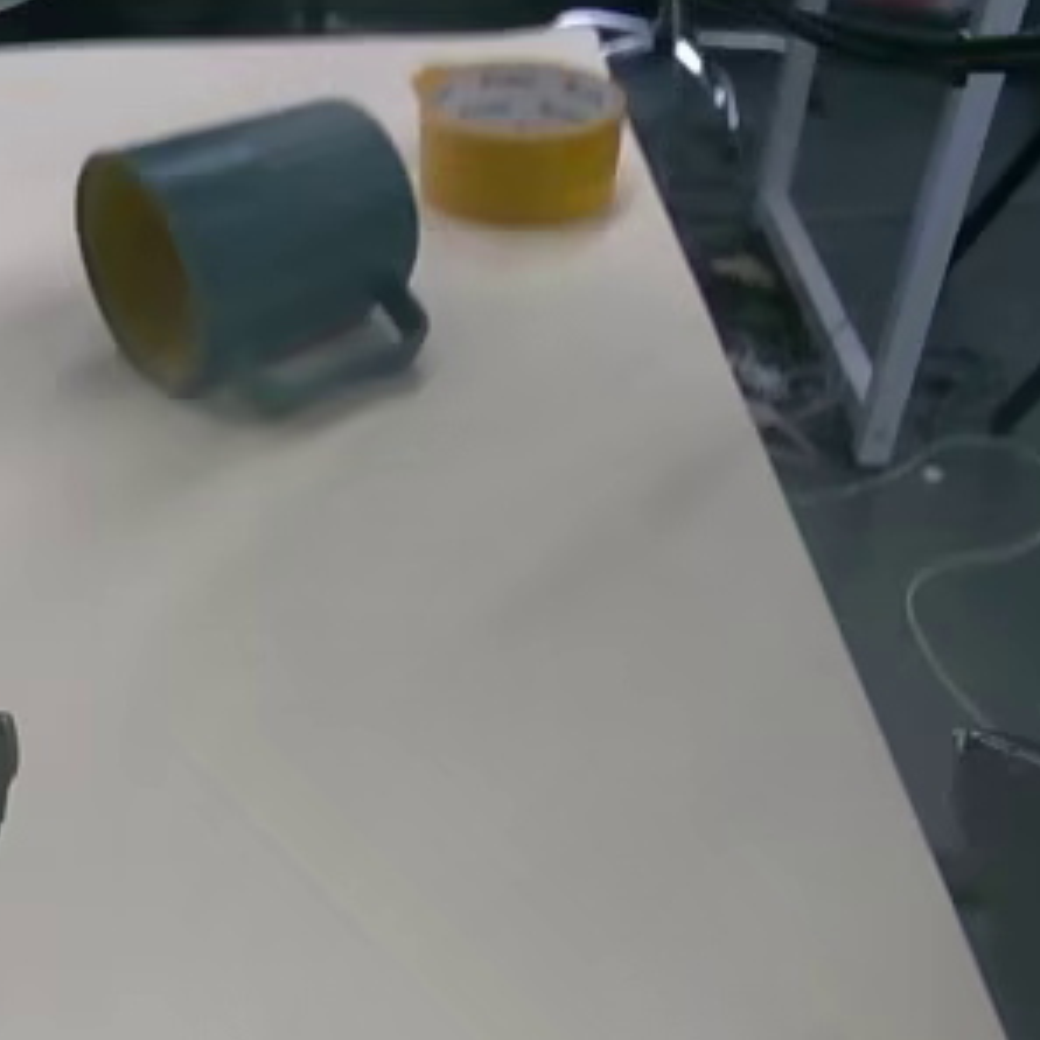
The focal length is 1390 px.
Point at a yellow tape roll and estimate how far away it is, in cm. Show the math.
Pixel: (523, 134)
Edges: (421, 145), (621, 145)
Size in pixels = 621 - 421 = 200 px
Real size ≈ 8.5 cm
Distance from the camera = focal length × real size / size in pixels = 1390 × 8.5 / 200 = 59.1 cm
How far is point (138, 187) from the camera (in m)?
0.454
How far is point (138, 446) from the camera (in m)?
0.484
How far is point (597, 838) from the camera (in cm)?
34.3
